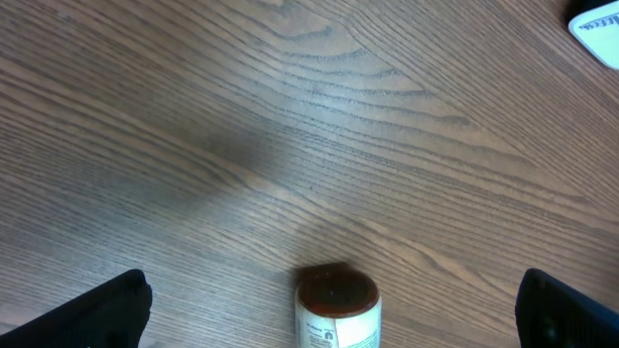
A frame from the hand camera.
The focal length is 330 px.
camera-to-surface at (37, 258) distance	0.231 m
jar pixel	(339, 310)
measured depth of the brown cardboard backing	Not visible
